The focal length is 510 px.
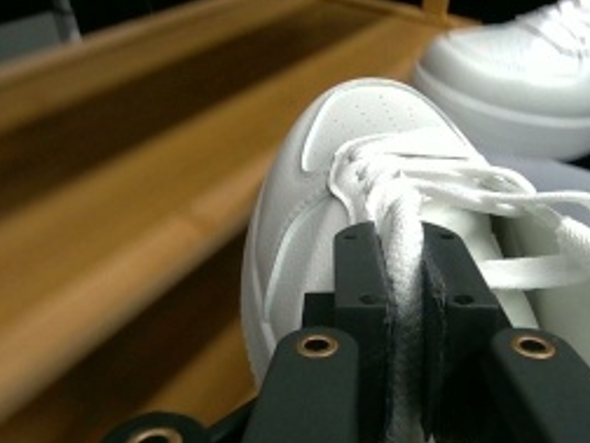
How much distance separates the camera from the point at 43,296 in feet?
0.71

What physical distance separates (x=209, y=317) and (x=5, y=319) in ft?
0.76

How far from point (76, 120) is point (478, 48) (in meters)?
0.24

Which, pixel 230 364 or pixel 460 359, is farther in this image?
pixel 230 364

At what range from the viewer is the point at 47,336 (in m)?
0.20

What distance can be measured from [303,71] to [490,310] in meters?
0.33

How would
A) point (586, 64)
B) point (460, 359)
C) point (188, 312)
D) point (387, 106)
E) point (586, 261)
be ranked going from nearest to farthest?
point (460, 359), point (586, 261), point (387, 106), point (586, 64), point (188, 312)

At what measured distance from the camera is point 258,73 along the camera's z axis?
1.229 feet

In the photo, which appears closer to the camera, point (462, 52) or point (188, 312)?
point (462, 52)

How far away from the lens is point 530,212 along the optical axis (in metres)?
0.14

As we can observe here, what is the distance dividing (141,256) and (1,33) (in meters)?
1.94

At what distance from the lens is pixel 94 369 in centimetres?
39.7

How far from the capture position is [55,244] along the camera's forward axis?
23.9 centimetres

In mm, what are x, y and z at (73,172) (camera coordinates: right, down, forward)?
(-115, -26, 281)

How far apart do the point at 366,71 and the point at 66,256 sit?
0.25 metres

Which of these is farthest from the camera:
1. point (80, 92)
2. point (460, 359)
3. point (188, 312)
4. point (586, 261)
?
point (188, 312)

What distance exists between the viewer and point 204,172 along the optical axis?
281mm

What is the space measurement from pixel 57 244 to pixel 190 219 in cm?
5.9

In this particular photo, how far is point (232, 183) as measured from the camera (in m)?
0.27

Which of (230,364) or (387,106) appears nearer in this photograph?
(387,106)

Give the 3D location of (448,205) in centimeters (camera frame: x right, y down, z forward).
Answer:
(5.2, -0.6, 16.7)

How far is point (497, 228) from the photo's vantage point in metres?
0.17

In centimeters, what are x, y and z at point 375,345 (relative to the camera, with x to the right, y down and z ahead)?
(1.3, 2.0, 8.0)
